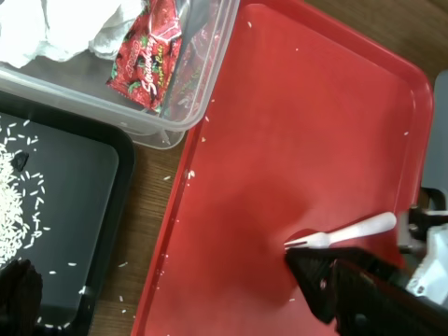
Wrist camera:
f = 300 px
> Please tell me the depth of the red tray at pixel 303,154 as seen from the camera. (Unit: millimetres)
Around 336 millimetres.
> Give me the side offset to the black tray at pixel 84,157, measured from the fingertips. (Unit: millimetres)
Left by 89 millimetres.
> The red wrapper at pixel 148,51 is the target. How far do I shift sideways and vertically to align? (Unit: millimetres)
Left by 33 millimetres; up by 47 millimetres.
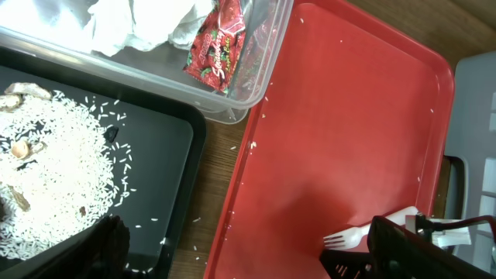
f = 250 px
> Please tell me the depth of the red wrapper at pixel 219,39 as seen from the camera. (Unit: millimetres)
Around 273 millimetres.
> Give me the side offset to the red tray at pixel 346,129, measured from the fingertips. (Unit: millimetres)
Right by 131 millimetres.
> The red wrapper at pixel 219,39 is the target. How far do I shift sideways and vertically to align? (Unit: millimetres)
Left by 32 millimetres; up by 50 millimetres.
